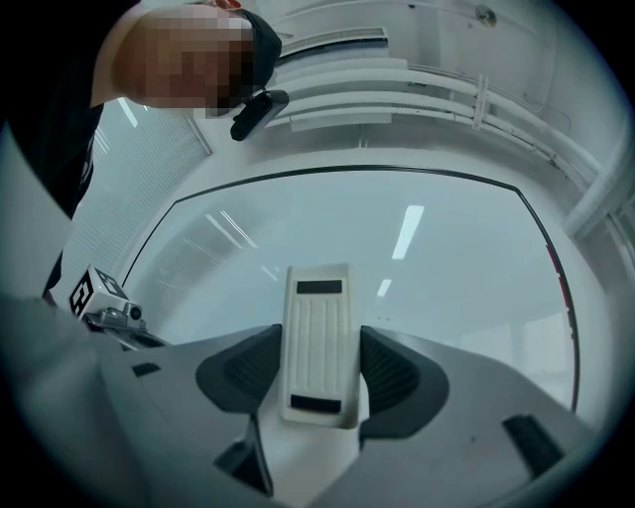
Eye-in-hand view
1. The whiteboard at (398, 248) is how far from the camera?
around 17.9 centimeters
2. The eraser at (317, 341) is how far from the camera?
around 8.4 centimeters
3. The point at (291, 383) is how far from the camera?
around 7.5 centimeters
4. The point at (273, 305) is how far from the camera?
around 17.4 centimeters
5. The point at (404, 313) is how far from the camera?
around 13.8 centimeters
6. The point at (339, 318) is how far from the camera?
around 8.8 centimeters
